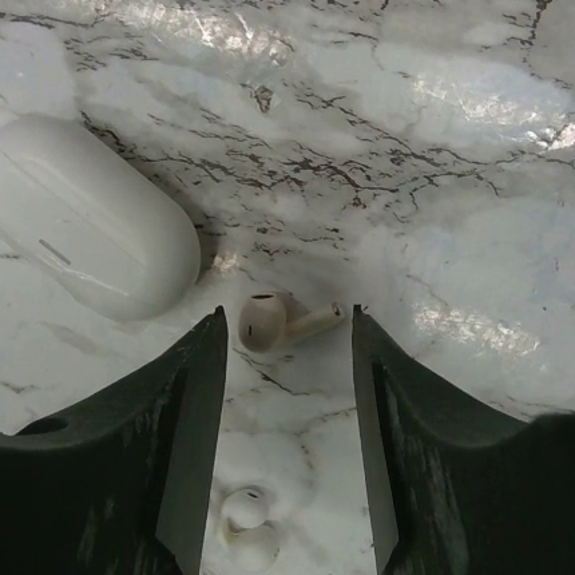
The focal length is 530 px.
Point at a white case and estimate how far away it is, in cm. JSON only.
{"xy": [86, 234], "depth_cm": 13.8}
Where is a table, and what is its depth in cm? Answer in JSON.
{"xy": [479, 134], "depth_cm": 14.8}
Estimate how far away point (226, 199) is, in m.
0.158
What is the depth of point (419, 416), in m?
0.076
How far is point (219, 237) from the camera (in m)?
0.161
